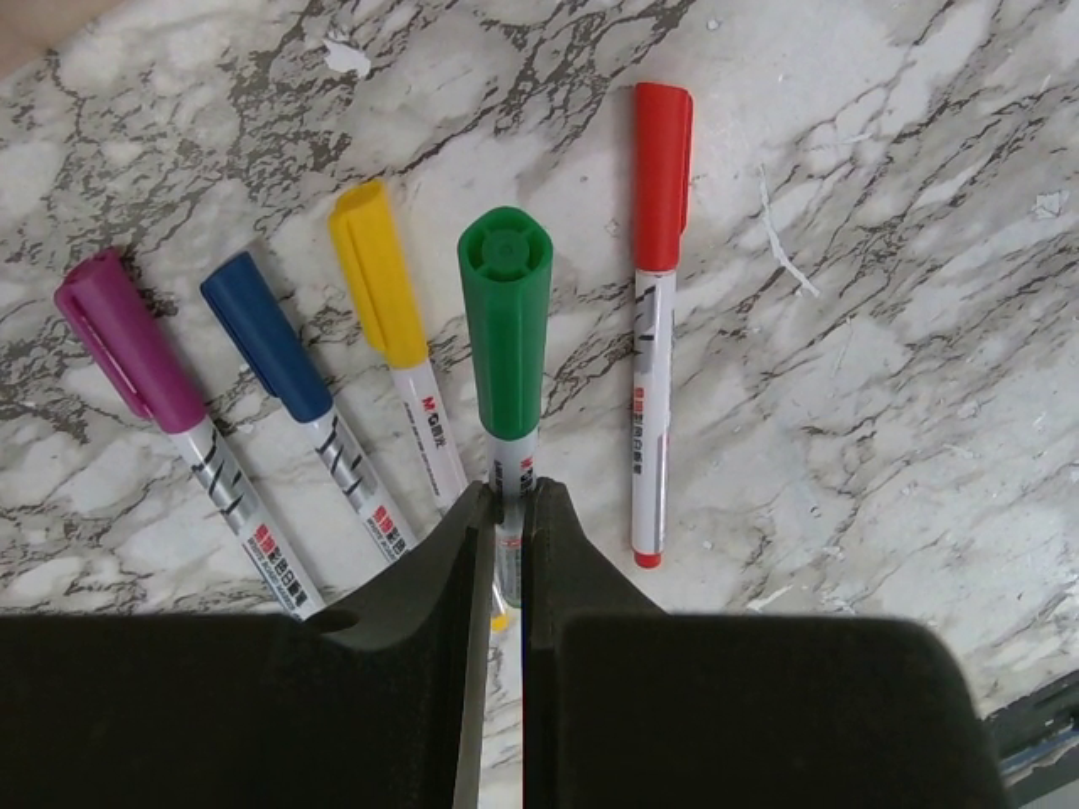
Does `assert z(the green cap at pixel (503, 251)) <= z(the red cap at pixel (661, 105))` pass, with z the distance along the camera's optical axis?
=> yes
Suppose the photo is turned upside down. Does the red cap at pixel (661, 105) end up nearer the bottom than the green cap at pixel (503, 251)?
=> yes
